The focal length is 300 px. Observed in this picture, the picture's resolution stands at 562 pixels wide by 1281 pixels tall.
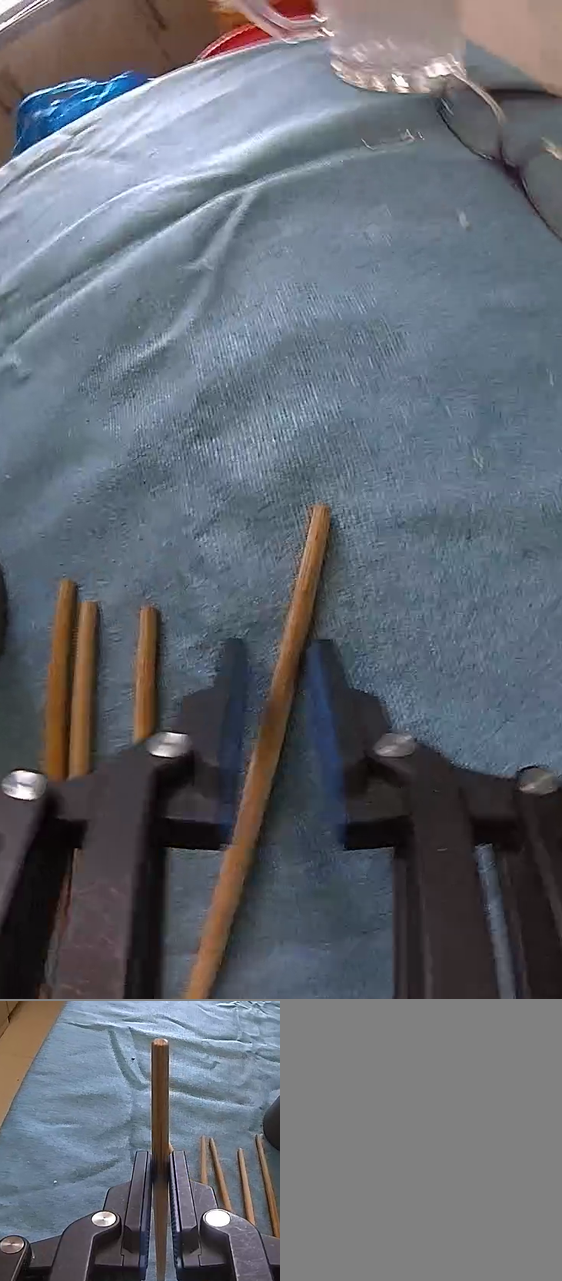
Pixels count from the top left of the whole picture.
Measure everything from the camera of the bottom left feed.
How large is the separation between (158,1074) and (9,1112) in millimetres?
274

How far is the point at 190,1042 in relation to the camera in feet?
1.363

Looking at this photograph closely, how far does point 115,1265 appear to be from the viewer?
7.6 cm

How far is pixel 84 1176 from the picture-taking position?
303mm

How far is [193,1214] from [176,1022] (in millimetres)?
410

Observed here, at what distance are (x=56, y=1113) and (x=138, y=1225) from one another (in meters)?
0.273

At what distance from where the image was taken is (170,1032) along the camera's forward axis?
42.2 centimetres

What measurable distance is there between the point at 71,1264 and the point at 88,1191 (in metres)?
0.231

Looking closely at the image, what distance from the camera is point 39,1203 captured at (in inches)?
11.11

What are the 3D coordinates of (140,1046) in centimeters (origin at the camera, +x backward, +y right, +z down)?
(-40.4, 0.0, -13.2)

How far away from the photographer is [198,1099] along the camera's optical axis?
0.368m

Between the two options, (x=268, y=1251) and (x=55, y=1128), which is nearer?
(x=268, y=1251)

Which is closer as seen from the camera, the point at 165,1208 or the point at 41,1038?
the point at 165,1208

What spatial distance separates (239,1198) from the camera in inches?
12.22

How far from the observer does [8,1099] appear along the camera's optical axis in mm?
1175

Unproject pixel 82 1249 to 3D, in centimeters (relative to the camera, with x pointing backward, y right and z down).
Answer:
(-7.5, -1.5, 2.9)

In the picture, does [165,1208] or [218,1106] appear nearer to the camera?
[165,1208]

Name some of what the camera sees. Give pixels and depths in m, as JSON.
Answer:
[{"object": "wooden chopstick", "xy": [161, 1099], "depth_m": 0.108}, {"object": "blue cloth", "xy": [90, 1099], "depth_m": 0.349}]
